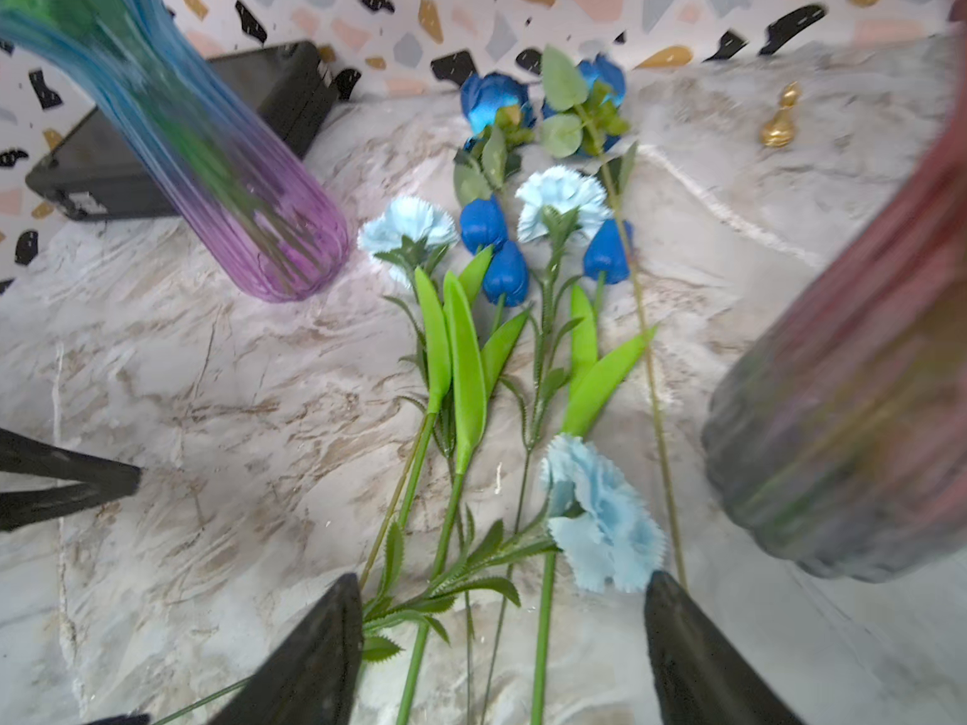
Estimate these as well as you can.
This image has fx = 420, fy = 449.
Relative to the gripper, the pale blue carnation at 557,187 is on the right.
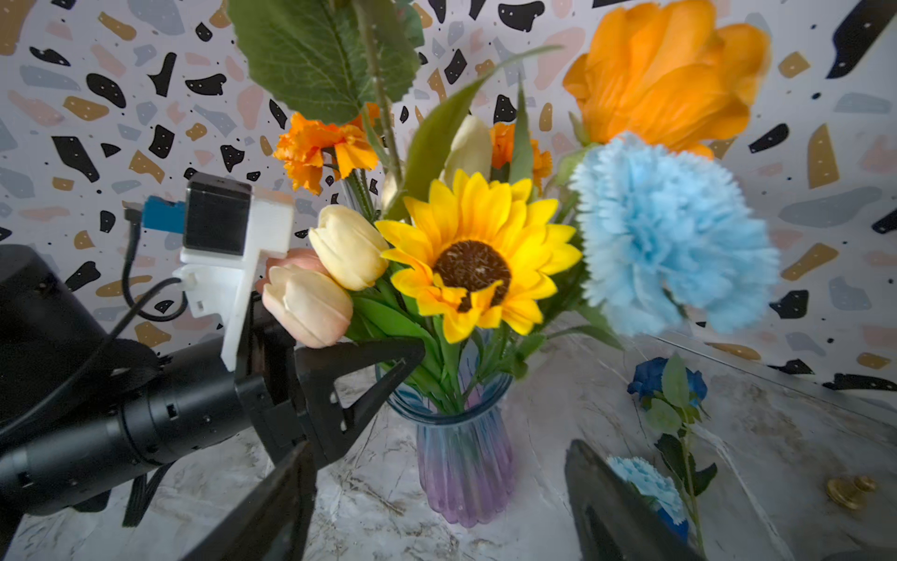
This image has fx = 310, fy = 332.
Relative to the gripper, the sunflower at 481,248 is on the right.
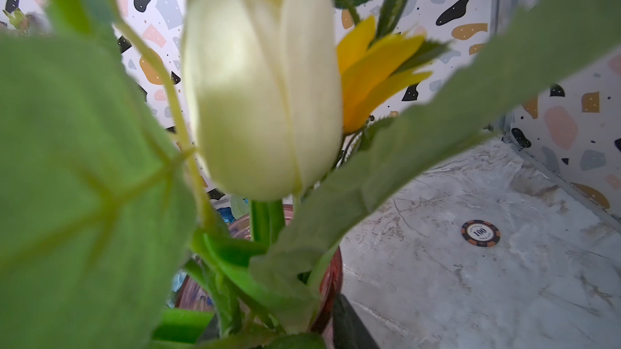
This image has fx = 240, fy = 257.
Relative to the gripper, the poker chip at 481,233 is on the right.
